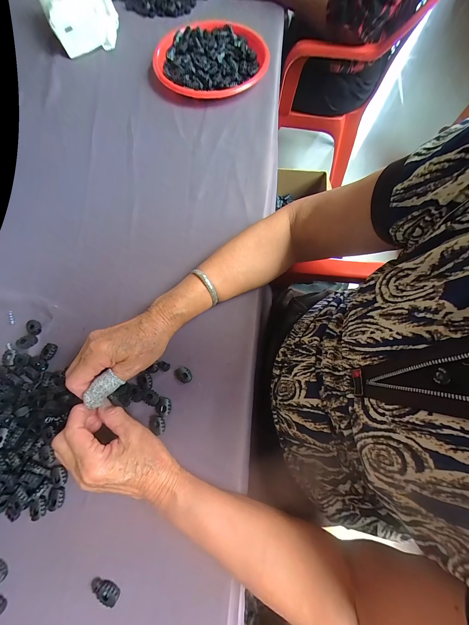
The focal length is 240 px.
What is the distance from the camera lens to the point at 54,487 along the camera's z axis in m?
0.278

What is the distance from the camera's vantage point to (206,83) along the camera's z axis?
17.52 inches

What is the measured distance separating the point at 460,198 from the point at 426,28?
2.221m

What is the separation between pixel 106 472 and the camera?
0.220m

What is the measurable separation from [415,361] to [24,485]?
0.430 metres

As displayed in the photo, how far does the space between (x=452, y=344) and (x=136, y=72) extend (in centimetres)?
71.3

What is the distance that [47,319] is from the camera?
343 mm

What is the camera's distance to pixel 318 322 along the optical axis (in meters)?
0.331

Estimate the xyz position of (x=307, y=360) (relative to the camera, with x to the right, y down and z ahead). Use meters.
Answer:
(0.094, 0.063, 0.304)

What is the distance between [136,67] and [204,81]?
0.175 metres

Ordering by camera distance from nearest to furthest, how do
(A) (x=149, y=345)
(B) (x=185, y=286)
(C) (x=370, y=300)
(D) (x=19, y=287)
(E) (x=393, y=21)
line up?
(C) (x=370, y=300)
(A) (x=149, y=345)
(B) (x=185, y=286)
(D) (x=19, y=287)
(E) (x=393, y=21)

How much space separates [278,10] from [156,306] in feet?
2.426

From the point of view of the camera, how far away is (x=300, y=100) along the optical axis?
0.677m

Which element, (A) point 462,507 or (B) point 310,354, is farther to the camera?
(B) point 310,354

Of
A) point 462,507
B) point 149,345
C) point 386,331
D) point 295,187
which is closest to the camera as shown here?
point 462,507

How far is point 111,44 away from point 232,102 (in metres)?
0.338

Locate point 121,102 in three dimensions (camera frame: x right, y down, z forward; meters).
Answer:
(-0.229, -0.429, 0.480)

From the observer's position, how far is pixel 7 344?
331 millimetres

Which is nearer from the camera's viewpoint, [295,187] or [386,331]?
[386,331]

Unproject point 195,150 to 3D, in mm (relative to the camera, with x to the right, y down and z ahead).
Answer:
(-71, -296, 429)

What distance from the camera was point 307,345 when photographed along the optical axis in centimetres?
31.8

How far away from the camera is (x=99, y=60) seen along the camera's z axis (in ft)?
1.671

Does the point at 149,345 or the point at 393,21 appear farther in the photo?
the point at 393,21
